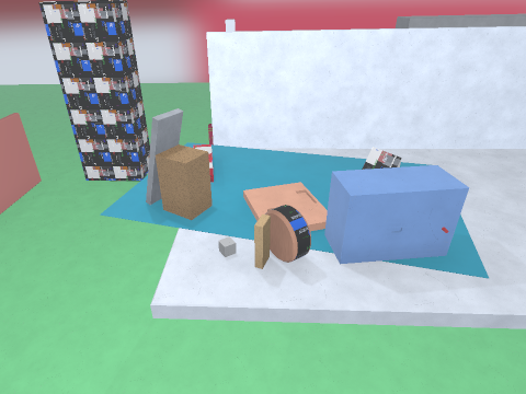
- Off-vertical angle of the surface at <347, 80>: 0°
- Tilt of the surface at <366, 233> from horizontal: 90°
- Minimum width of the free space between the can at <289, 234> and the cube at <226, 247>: 4.7cm
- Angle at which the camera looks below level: 29°
